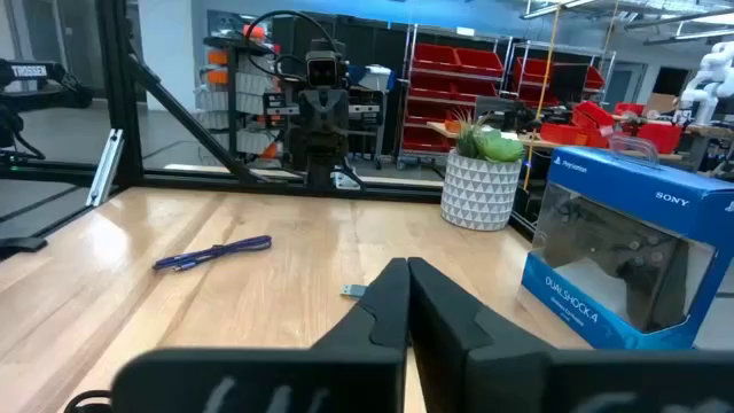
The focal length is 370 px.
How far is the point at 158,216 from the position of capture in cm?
58.4

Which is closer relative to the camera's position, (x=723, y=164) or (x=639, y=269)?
(x=639, y=269)

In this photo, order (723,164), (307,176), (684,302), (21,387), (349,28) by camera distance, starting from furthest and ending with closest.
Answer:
(349,28) > (723,164) > (307,176) > (684,302) > (21,387)

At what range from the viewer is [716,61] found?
2.58 metres

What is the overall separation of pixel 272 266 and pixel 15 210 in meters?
0.43

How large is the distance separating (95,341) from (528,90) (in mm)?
4933

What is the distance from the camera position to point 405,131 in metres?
4.28

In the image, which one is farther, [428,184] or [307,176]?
[428,184]

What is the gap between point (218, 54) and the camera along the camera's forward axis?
2.60 meters

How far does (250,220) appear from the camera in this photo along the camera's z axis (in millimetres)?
605

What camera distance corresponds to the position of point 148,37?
4138mm

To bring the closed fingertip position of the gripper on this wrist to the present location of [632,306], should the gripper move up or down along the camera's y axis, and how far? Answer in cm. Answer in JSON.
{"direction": "down", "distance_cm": 7.3}

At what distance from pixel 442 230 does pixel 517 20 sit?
4.65m

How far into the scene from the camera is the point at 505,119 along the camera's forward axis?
8.986 feet

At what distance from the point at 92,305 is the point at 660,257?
1.743 feet

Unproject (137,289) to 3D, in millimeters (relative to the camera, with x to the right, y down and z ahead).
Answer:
(-248, 86, 395)

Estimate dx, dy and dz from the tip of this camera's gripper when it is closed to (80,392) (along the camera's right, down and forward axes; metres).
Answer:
(-0.221, 0.117, 0.161)

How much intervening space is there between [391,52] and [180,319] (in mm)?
4142

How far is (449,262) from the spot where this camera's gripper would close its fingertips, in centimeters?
43.7

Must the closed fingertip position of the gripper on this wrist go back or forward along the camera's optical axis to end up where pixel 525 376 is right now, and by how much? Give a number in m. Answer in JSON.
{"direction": "back", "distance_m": 0.070}

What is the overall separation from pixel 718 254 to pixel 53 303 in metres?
0.60

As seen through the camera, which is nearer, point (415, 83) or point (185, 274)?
point (185, 274)

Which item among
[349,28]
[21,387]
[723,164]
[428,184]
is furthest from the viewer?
[349,28]

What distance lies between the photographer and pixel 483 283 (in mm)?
482

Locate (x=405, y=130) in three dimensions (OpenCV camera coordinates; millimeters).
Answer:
(438, -913, 4284)

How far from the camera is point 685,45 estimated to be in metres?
4.66

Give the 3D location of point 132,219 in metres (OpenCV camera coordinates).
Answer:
(-0.361, 0.016, 0.565)
